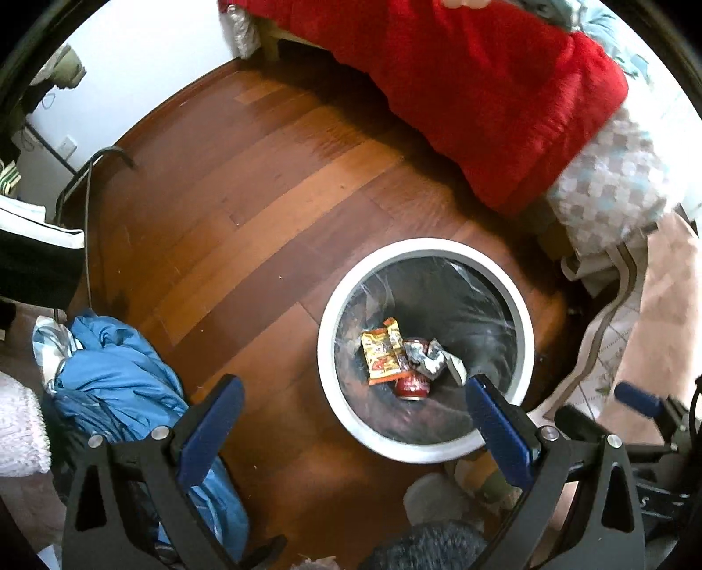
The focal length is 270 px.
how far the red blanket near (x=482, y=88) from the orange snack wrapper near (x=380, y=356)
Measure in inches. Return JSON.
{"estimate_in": 21.1}
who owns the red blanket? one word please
unknown
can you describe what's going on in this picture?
it's a view looking down at a bedroom-like space with a dark reddish wood floor. a round bin with a bit of trash in it sits near the middle, with a bed at the top and some crumpled blue fabric at the lower left. parts of black and blue grippers show along the bottom edge.
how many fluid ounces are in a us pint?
there are 16 us fluid ounces in a us pint.
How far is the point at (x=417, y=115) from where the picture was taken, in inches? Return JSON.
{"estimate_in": 20.2}
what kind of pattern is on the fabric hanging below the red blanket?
grey, white and tan checks
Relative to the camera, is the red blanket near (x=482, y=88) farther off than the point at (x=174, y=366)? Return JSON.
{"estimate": false}
